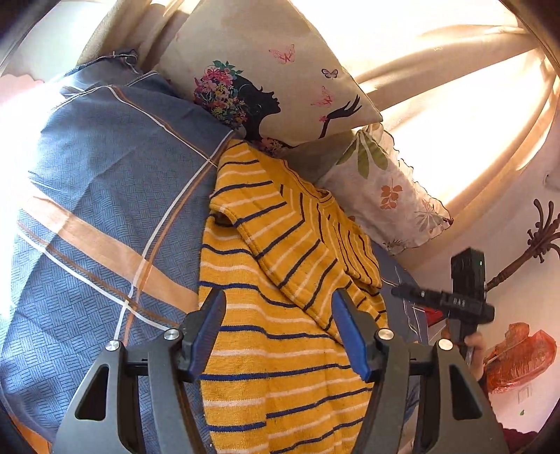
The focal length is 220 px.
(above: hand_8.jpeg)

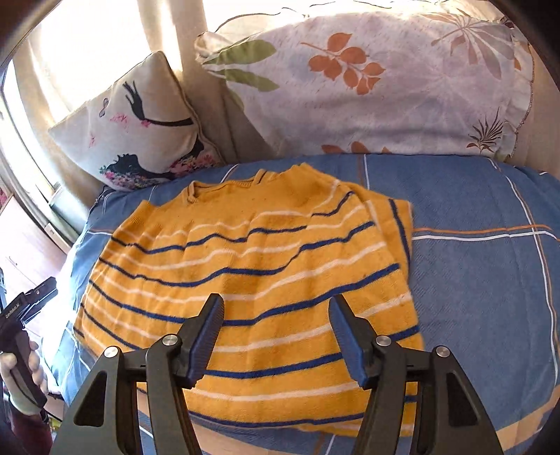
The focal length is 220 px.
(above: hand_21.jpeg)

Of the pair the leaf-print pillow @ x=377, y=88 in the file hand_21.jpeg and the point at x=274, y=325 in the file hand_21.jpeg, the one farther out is the leaf-print pillow @ x=377, y=88 in the file hand_21.jpeg.
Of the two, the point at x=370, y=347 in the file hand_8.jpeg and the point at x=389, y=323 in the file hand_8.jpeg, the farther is the point at x=389, y=323 in the file hand_8.jpeg.
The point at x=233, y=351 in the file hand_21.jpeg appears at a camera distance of 14 centimeters.
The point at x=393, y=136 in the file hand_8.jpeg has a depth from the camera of 43 centimeters.
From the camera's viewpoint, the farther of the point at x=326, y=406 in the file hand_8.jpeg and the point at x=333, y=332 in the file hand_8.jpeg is the point at x=333, y=332 in the file hand_8.jpeg.
